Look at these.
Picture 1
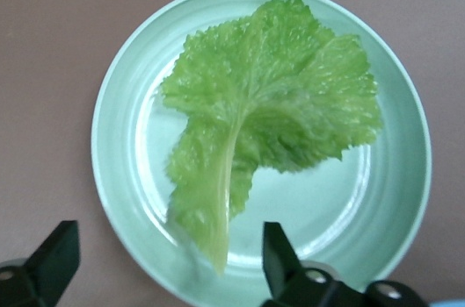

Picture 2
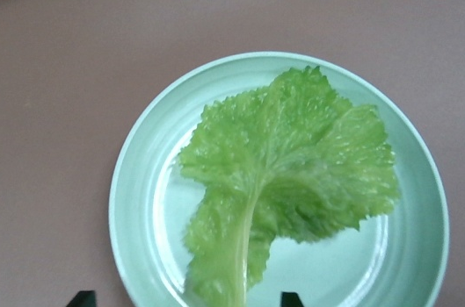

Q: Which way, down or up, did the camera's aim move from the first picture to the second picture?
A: up
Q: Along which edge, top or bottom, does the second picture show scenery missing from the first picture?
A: top
